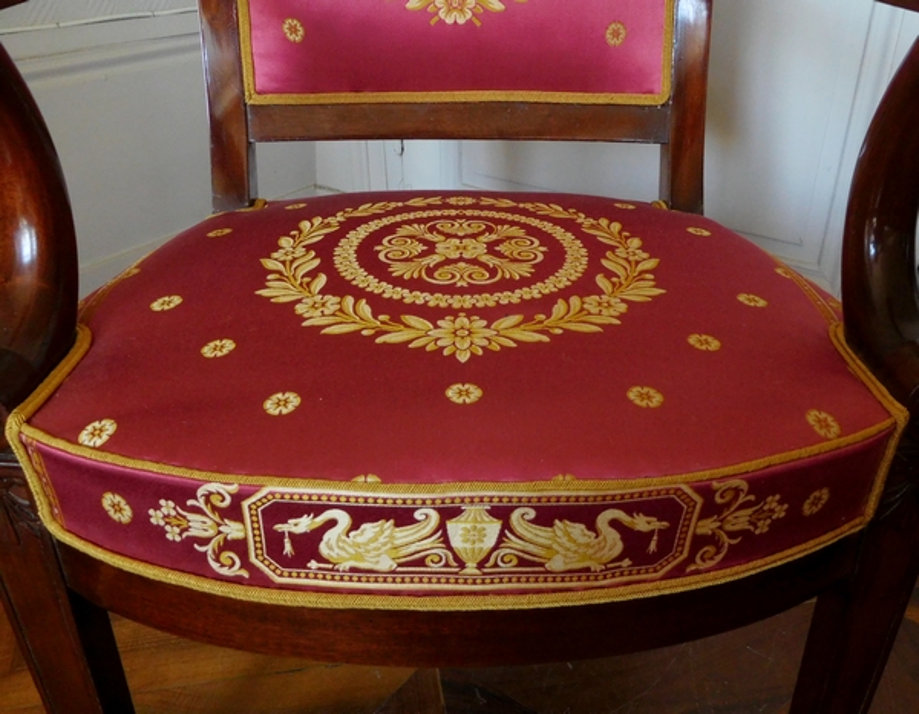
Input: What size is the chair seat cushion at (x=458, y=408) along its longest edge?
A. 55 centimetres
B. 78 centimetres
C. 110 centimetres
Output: A
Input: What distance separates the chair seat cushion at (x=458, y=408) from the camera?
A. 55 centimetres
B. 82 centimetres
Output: B
